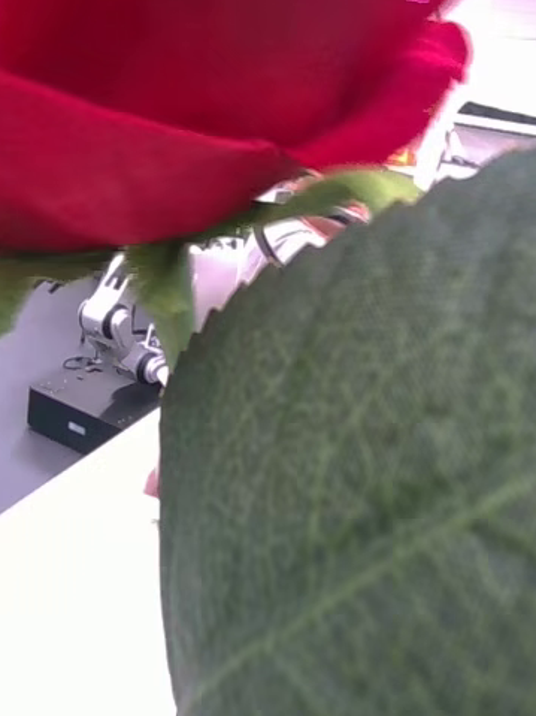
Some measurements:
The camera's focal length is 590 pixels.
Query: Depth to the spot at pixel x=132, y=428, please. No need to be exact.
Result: Estimated at 1.01 meters.
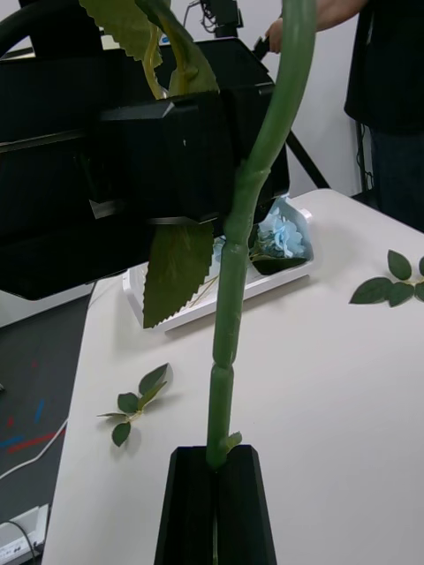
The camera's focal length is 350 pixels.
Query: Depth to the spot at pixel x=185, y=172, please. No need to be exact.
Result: Estimated at 0.08 meters.
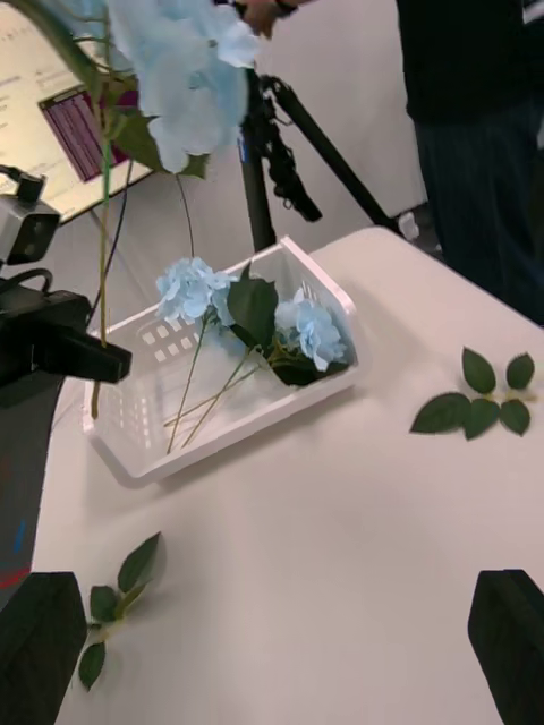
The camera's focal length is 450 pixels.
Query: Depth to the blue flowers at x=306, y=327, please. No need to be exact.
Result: Estimated at 0.55 meters.
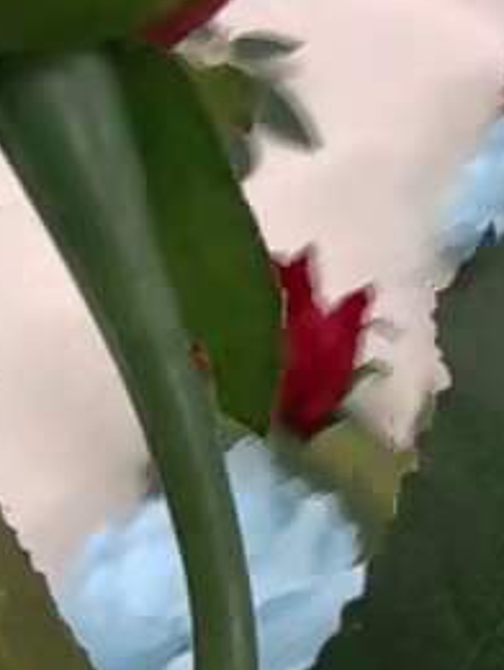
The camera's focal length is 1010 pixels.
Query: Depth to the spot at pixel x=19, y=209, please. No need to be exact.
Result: Estimated at 0.45 meters.
